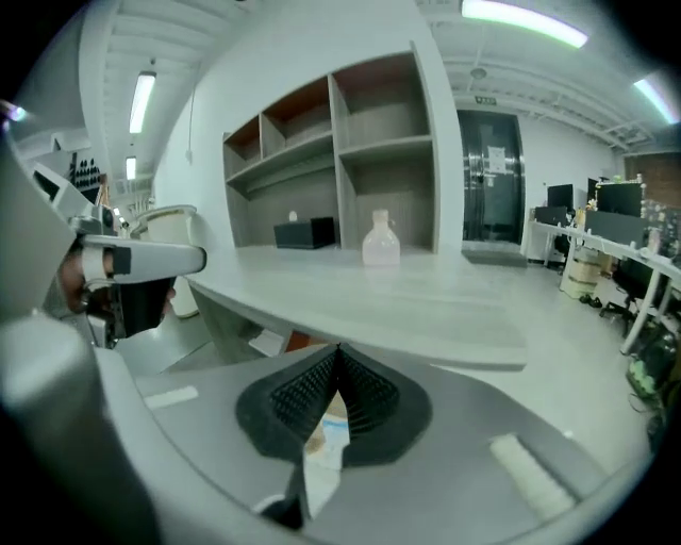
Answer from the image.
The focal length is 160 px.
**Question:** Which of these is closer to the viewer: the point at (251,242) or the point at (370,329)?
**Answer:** The point at (370,329).

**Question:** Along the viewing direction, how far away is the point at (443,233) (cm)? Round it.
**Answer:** Approx. 45 centimeters.

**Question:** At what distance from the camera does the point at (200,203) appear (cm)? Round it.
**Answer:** Approx. 104 centimeters.

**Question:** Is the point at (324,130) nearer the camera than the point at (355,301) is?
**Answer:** No.

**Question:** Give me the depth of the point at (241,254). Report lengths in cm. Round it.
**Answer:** Approx. 59 centimeters.

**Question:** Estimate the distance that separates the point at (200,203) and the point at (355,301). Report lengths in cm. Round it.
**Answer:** Approx. 158 centimeters.

